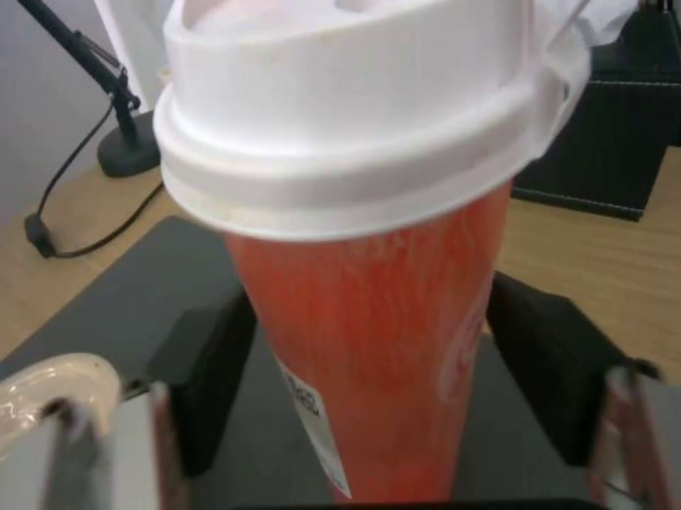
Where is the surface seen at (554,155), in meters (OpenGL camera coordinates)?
(0.188, 0.067, -0.304)

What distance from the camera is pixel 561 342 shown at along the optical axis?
3.74 inches

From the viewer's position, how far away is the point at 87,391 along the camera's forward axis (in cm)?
18.7

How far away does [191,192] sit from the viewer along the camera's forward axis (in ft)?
0.215

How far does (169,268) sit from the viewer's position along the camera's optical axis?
1.166 ft

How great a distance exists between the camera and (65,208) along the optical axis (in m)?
0.484

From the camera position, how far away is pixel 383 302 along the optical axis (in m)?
0.070

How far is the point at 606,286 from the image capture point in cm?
25.7

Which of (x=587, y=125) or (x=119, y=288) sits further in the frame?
(x=119, y=288)

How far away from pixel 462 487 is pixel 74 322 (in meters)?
0.354

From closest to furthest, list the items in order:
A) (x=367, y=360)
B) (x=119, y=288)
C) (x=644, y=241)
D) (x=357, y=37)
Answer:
1. (x=357, y=37)
2. (x=367, y=360)
3. (x=644, y=241)
4. (x=119, y=288)

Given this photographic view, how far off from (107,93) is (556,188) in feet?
2.020

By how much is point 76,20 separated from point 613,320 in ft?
3.378

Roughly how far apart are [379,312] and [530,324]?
0.061m

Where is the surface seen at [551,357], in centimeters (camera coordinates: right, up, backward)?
(6.0, -2.2, -9.8)

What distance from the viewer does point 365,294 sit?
0.225 ft

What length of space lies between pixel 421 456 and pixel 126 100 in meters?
0.592

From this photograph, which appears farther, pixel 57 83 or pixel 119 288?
pixel 57 83

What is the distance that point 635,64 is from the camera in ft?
0.859

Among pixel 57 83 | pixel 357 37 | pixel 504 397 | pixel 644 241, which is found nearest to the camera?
pixel 357 37

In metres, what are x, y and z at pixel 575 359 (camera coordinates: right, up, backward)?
(0.062, -0.021, -0.091)

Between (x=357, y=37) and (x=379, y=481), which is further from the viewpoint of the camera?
(x=379, y=481)
